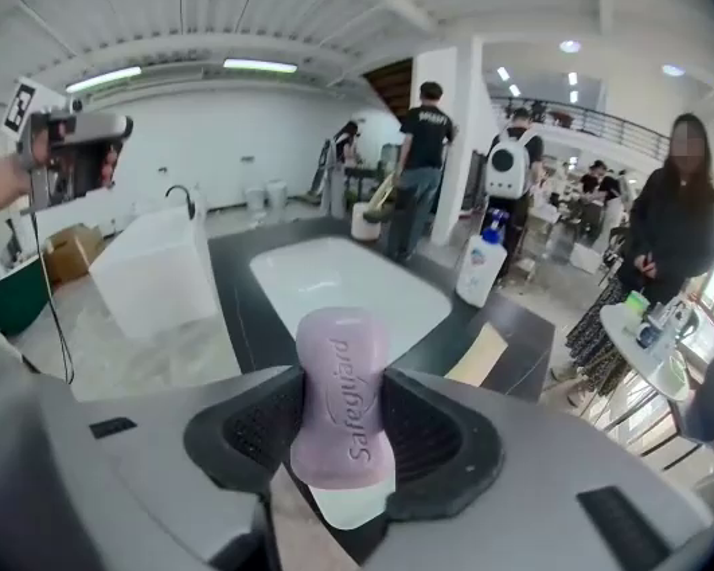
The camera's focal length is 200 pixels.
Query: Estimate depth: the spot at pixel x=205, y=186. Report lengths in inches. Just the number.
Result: 130.8
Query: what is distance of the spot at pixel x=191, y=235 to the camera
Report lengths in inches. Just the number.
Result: 41.4
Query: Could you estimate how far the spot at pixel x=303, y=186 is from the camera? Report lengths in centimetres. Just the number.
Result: 464.5
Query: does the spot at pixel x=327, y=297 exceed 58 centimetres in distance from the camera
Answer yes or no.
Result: no
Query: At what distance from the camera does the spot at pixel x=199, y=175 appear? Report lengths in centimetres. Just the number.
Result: 314.7
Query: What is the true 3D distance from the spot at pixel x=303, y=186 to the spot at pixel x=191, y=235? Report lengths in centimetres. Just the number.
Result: 422.0
